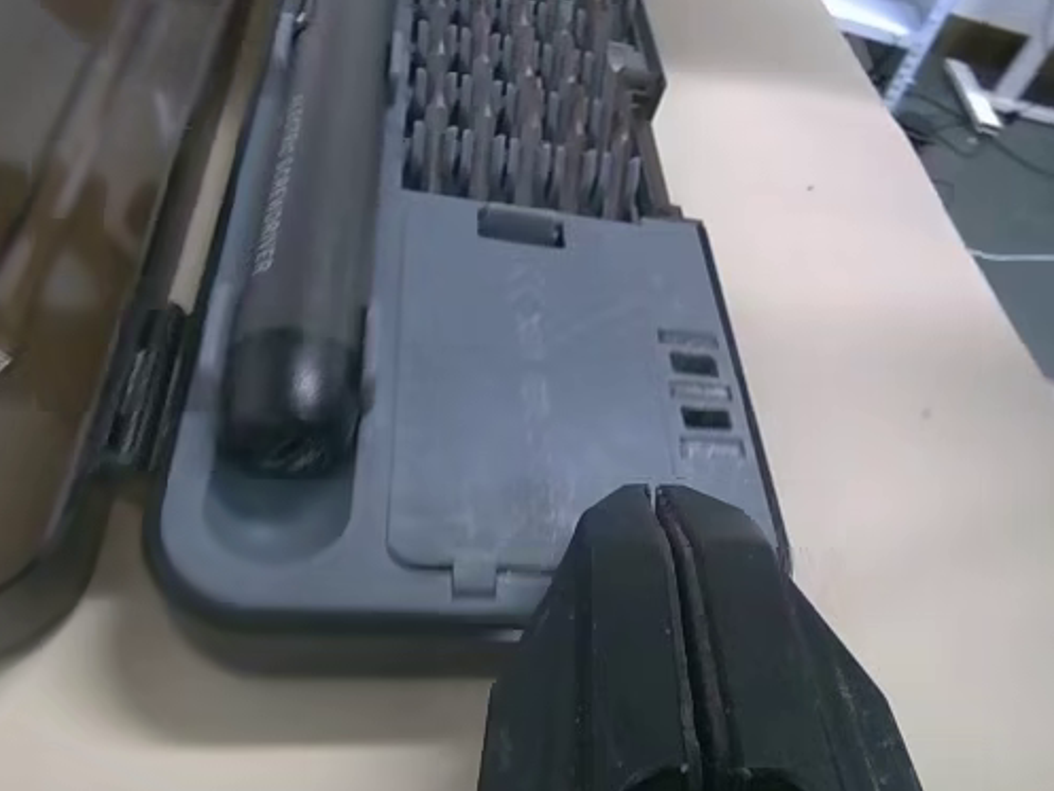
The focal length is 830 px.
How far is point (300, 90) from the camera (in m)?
0.14
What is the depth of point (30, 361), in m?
0.11
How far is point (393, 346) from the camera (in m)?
0.12
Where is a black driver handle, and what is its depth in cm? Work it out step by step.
Position in the image: (310, 213)
Edge pixels: (265, 201), (375, 210)
Size in the image = sqrt((375 - 265)^2 + (210 - 201)^2) = 110 px
Physical size: about 1.6 cm
Depth = focal length * physical size / size in the image = 830 * 1.6 / 110 = 12.1 cm
